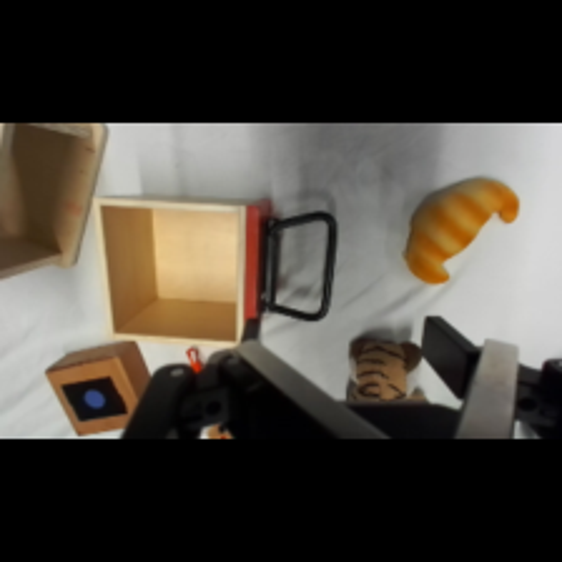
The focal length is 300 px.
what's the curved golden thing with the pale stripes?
it's a croissant, probably a toy one.

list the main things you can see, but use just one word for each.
croissant, drawer, plush, block, box, gripper

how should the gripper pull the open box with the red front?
grip the black handle and pull gently

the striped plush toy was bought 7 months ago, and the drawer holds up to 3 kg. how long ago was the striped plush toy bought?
7 months ago

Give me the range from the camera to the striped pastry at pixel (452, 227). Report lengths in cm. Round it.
25 centimeters

